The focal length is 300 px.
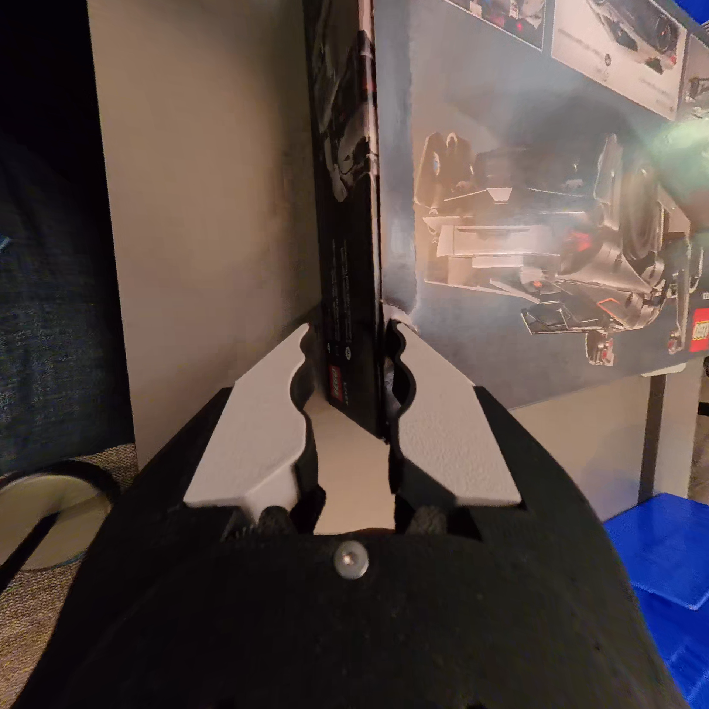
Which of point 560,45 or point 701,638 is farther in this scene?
point 701,638

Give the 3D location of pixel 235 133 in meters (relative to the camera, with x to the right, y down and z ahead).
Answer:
(-0.063, -0.117, 0.157)

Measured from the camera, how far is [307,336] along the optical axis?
12.3cm

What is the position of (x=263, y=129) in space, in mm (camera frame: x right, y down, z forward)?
(-50, -123, 163)

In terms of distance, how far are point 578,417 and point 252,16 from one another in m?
0.430

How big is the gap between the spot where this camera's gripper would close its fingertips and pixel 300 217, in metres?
0.078

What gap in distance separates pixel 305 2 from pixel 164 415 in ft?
0.759

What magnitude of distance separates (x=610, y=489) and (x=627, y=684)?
1.553ft

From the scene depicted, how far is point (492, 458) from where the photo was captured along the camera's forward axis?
2.80 inches

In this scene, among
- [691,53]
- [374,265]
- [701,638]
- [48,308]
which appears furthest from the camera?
[701,638]

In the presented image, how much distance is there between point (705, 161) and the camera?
0.828ft

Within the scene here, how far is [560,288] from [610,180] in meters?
0.086

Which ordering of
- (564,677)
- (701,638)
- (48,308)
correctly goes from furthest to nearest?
(701,638)
(48,308)
(564,677)

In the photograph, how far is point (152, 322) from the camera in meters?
0.149

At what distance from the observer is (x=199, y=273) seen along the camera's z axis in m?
0.156

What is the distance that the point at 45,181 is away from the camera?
0.167 meters

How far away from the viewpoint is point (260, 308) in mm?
172

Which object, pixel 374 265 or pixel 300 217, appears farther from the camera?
pixel 300 217

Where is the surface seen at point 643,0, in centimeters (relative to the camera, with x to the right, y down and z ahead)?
(18.2, -22.3, 18.8)

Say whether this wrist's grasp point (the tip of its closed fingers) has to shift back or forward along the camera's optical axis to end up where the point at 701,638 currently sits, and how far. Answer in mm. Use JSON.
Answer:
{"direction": "forward", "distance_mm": 268}

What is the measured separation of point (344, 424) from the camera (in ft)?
0.669

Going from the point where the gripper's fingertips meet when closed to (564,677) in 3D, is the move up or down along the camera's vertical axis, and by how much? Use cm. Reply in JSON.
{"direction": "down", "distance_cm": 5.7}

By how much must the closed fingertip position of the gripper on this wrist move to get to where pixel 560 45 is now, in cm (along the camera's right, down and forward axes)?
(11.2, -15.4, 1.0)

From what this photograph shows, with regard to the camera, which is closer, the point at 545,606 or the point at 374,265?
the point at 545,606

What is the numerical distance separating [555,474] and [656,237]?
0.894 ft

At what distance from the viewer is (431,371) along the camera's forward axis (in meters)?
0.100

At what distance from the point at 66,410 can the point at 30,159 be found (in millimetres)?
143
